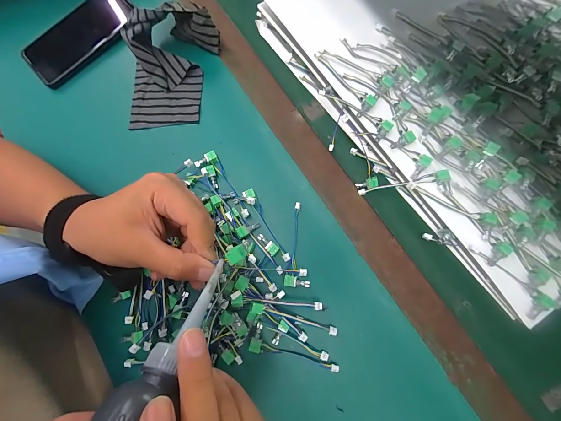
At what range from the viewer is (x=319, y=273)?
0.304 m

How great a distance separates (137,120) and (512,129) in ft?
1.466

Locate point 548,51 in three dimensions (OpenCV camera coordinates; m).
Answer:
(0.311, -0.184, 0.316)

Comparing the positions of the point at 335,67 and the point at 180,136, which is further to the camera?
the point at 180,136

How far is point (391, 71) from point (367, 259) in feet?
0.723

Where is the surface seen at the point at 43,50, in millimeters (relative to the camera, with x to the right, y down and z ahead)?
(-332, -224, 382)

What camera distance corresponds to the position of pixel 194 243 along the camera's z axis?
0.215m

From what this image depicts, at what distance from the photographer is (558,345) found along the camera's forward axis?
294 millimetres

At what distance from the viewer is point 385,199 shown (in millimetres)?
348

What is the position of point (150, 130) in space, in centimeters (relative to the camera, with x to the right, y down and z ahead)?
(-17.2, -10.6, 35.9)

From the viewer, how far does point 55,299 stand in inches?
12.45

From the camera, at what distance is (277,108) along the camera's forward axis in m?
0.357

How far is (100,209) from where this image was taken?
0.718 ft

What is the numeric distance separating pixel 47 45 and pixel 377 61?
453 millimetres

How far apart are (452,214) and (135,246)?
1.034 feet

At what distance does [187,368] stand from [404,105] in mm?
317

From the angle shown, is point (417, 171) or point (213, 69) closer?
point (417, 171)

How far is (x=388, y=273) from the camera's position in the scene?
30.6 centimetres

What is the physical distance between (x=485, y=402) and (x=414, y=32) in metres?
0.409

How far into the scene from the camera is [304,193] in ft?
1.076
